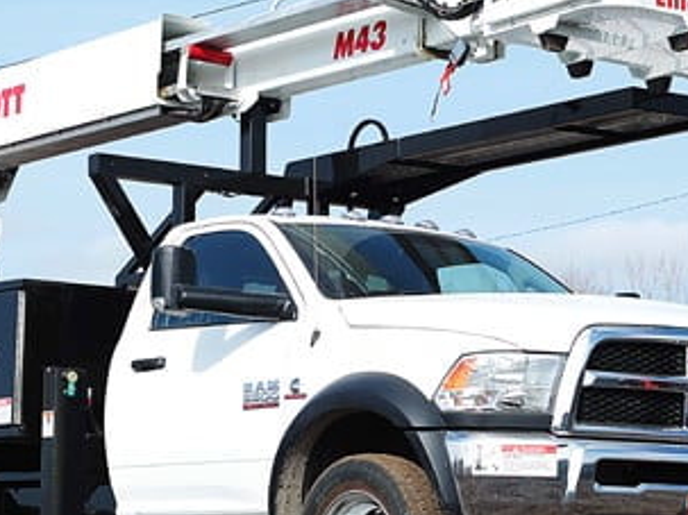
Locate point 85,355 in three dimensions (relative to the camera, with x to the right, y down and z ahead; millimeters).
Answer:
(-1479, 558, 12813)

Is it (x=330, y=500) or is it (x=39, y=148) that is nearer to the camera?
(x=330, y=500)

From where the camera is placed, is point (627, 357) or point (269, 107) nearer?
point (627, 357)

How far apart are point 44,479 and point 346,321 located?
8.57 ft

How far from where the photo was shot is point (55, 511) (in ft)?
40.6

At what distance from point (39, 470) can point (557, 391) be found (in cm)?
417

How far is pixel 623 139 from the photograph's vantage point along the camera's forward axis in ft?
39.3

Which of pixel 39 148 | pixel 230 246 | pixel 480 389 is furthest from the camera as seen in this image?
pixel 39 148

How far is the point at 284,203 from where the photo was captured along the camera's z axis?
43.6 ft

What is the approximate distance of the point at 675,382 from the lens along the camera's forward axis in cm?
1017

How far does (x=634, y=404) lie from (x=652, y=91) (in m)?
2.05

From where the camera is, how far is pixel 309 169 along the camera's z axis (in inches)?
526

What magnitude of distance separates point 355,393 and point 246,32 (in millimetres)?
3683

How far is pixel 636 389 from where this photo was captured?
33.0 feet

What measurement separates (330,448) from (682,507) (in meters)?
1.78

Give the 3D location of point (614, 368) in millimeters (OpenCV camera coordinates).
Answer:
(1199, 493, 10031)

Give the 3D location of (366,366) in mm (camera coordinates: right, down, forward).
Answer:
(105, 505, 10436)

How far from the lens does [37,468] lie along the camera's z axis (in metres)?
13.1

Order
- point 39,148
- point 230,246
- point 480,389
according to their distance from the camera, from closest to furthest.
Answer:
point 480,389 → point 230,246 → point 39,148

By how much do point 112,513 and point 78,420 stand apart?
0.55 meters

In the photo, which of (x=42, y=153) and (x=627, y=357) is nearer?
(x=627, y=357)

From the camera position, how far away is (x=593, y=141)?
39.7 ft

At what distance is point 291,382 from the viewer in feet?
35.6
